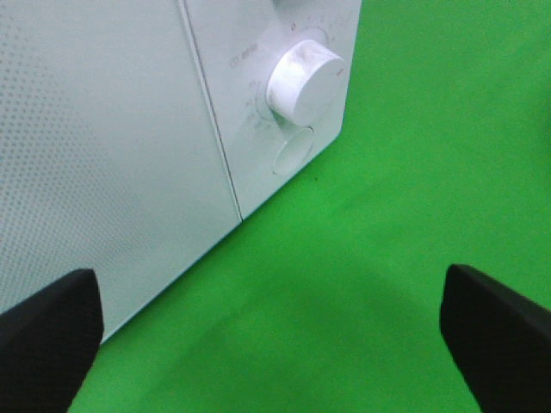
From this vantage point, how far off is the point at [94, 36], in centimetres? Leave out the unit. 12.5
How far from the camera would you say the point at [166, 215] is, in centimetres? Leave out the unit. 20.6
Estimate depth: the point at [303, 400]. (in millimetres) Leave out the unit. 244
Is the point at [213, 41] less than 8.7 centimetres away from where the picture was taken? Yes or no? no
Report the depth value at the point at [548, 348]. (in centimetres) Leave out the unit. 8.0
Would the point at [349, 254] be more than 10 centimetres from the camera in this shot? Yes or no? yes
